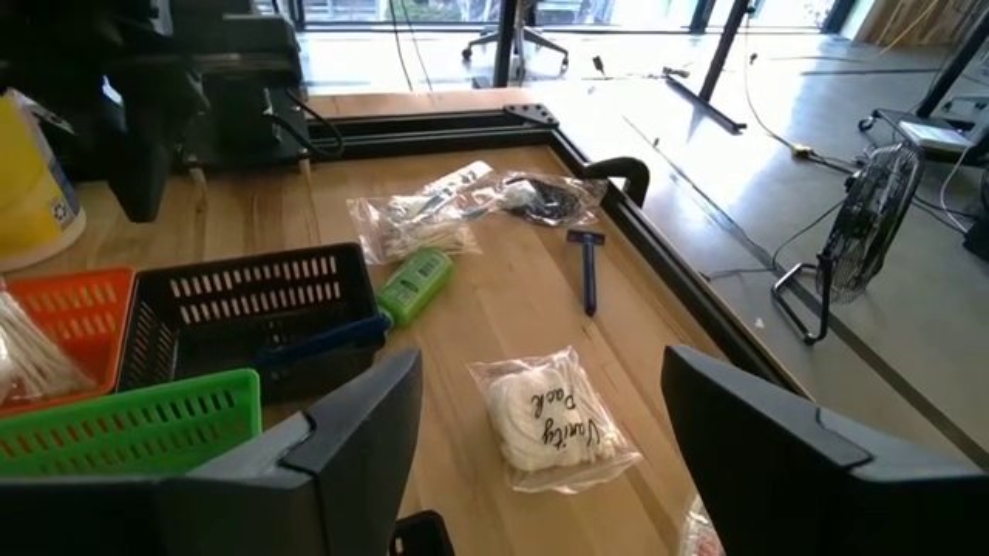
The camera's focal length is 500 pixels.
Prompt: Is the gripper's horizontal pixel coordinate smaller or larger than the green tube's, when x is measured from the right edge of the camera image?
Response: smaller

Prompt: To come at the green tube from its side facing the gripper, should you approach it from its right or left, in the camera's view?
Response: right

